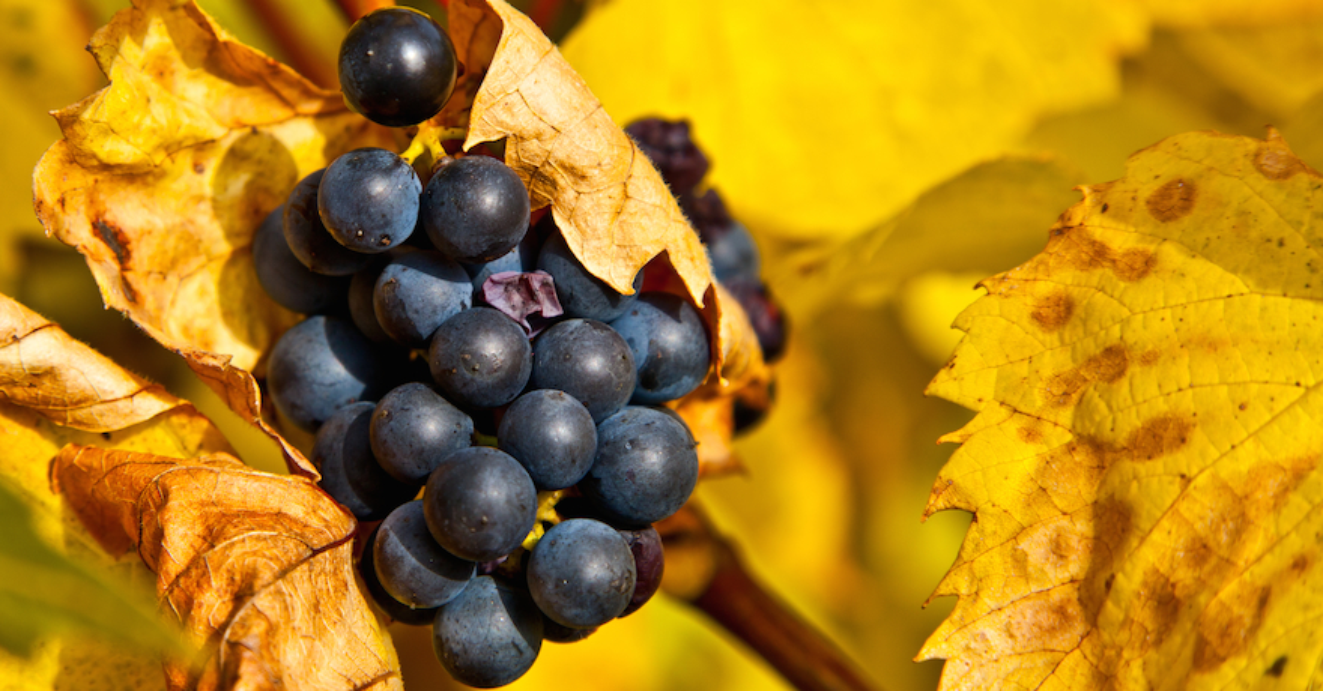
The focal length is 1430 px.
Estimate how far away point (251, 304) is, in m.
0.17
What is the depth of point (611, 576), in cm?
14.6
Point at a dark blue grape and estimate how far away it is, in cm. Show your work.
Position in the image: (326, 370)
Edge pixels: (268, 385), (399, 353)
Size in pixels = sqrt((399 - 268)^2 + (385 - 353)^2) = 135 px
Real size: about 1.5 cm
Depth = focal length * real size / size in pixels = 1430 * 1.5 / 135 = 15.9 cm
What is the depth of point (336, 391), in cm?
15.8
